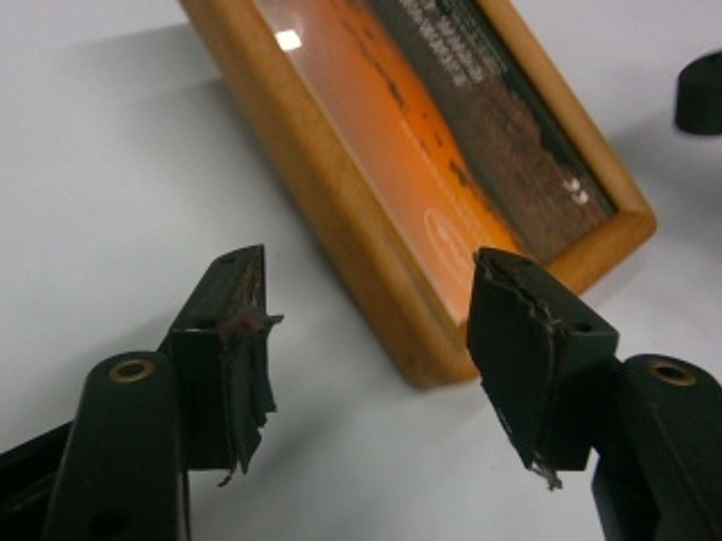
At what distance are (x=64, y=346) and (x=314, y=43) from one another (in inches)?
4.64

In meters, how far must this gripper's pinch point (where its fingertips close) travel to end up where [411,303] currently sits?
0.026

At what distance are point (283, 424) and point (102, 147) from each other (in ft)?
0.379

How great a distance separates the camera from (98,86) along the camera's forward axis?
7.12 inches

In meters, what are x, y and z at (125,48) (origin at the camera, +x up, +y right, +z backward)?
(0.093, -0.098, -0.196)

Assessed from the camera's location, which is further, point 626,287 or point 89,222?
point 626,287

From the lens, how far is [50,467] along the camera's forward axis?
0.063 meters

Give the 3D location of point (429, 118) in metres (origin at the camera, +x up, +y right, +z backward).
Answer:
(0.051, 0.023, -0.166)

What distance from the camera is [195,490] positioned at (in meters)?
0.118

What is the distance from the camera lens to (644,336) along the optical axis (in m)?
0.186

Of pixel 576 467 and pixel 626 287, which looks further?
pixel 626 287

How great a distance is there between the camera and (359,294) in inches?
5.80

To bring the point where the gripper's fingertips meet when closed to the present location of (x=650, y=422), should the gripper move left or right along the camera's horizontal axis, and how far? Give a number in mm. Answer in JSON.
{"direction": "right", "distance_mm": 35}

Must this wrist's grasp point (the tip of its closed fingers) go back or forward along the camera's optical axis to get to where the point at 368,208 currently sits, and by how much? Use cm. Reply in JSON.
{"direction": "forward", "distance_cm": 2.6}

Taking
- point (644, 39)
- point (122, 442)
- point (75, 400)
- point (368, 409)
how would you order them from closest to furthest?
point (122, 442)
point (75, 400)
point (368, 409)
point (644, 39)

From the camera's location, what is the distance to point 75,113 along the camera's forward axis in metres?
0.171

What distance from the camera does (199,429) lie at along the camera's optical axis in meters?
0.073

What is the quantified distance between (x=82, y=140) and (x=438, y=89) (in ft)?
0.415

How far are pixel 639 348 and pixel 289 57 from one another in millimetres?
157

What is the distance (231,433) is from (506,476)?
0.098m

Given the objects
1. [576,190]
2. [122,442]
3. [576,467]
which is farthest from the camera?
[576,190]

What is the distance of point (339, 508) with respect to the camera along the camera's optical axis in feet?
0.414

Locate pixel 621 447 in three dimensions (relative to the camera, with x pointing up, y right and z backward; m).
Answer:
(-0.025, 0.037, -0.071)

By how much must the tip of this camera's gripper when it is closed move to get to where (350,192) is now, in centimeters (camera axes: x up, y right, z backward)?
(3.0, -0.4, -2.5)

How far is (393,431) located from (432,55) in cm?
12.9

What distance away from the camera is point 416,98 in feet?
0.548

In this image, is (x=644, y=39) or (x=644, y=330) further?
(x=644, y=39)
